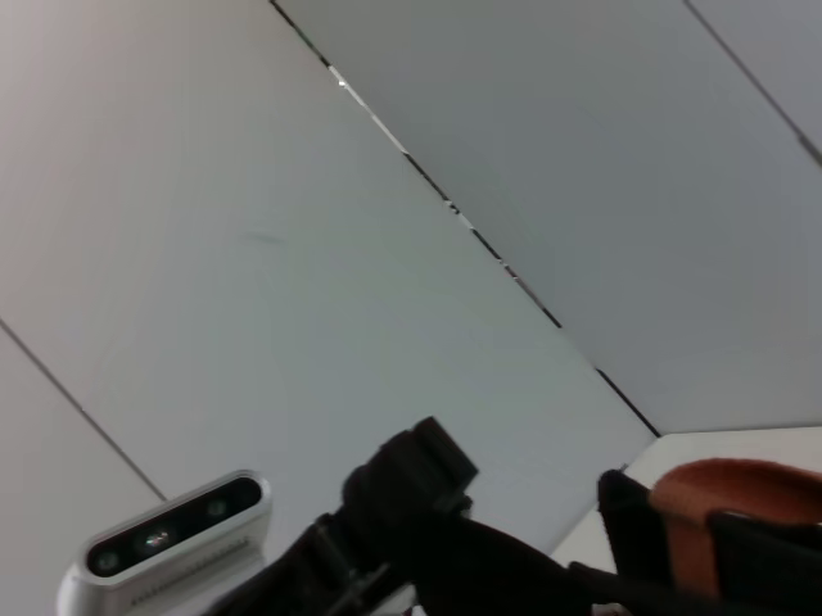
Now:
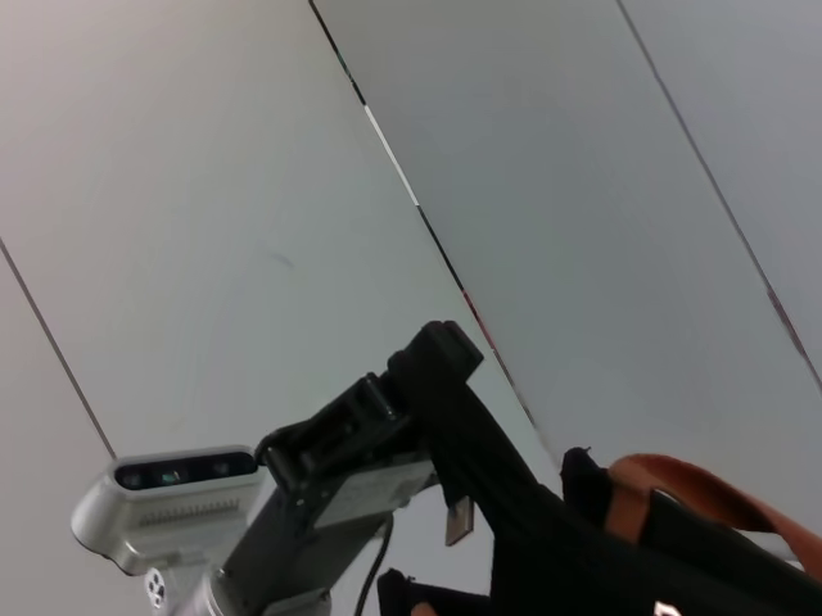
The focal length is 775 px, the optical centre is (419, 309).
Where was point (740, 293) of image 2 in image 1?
[760, 153]
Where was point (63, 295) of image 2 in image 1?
[50, 336]
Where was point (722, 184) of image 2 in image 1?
[712, 34]
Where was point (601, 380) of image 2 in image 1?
[630, 285]
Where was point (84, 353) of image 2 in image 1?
[87, 389]
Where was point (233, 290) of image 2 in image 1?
[223, 287]
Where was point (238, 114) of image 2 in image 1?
[179, 100]
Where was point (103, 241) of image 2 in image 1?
[75, 270]
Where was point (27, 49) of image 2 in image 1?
out of view
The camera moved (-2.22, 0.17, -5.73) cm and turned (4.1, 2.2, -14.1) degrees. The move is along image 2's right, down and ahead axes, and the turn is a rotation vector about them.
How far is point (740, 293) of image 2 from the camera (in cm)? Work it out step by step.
In image 1: (760, 153)
Lens distortion: small
Without the rotation = (760, 153) rotated by (-4.1, -2.2, 14.1) degrees = (743, 293)
Parallax in x = 743 − 740 = 3 px, too small to triangulate
Depth by eye ≈ 54.4 cm
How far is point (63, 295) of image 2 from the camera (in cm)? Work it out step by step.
In image 1: (50, 336)
Lens distortion: small
Without the rotation = (50, 336) rotated by (-4.1, -2.2, 14.1) degrees = (11, 296)
Parallax in x = 11 − 63 = -52 px
Pixels from centre = 11 − 419 = -408 px
Depth = (focal length × move right − pixels from centre × move ahead) / parallax = (775 × (-2.22) − (-408) × (-5.73)) / (-52) = (-1720.5 − 2337.84) / (-52) = -4058.34 / (-52) = 78.0 cm
